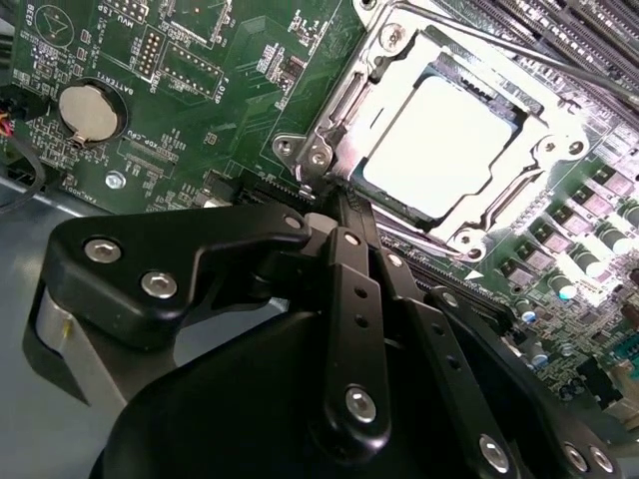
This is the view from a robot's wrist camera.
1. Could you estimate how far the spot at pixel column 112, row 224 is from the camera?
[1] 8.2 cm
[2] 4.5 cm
1
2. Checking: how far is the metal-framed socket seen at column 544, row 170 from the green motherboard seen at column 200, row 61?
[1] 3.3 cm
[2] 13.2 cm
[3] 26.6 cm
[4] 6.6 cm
2
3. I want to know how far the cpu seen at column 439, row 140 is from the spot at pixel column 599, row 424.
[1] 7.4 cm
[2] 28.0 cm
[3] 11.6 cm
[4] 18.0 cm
4
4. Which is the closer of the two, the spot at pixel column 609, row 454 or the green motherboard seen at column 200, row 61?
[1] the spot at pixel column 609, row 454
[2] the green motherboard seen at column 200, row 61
1
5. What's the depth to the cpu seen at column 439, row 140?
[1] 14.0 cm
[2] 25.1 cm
1
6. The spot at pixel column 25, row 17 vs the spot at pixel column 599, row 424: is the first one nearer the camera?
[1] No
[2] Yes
2
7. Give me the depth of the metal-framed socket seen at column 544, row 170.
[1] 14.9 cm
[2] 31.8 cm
1
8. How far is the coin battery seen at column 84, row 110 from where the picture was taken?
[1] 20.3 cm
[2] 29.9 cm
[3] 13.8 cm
3
